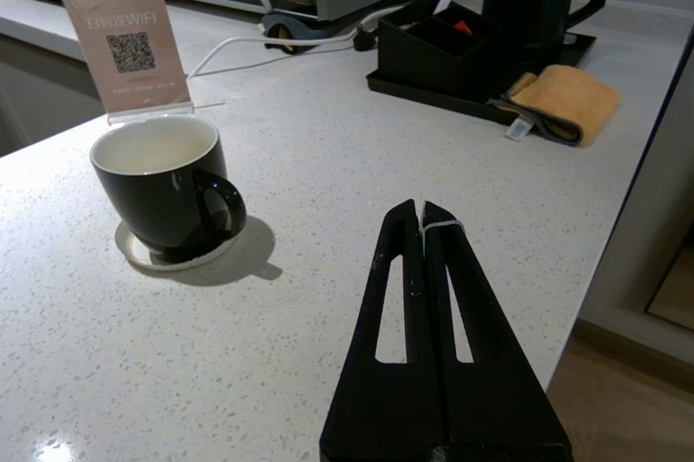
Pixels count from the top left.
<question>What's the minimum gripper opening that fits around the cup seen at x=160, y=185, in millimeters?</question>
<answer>Around 84 millimeters, I'd say.</answer>
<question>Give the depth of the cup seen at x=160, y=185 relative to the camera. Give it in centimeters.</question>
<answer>32.4 centimeters, roughly.</answer>
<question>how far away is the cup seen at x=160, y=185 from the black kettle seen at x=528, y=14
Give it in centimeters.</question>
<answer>approx 58.3 centimeters</answer>
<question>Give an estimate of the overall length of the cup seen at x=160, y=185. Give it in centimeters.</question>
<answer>I make the cup seen at x=160, y=185 about 12.3 centimeters.</answer>
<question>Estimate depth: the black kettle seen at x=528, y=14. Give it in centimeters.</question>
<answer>Close to 66.8 centimeters.</answer>
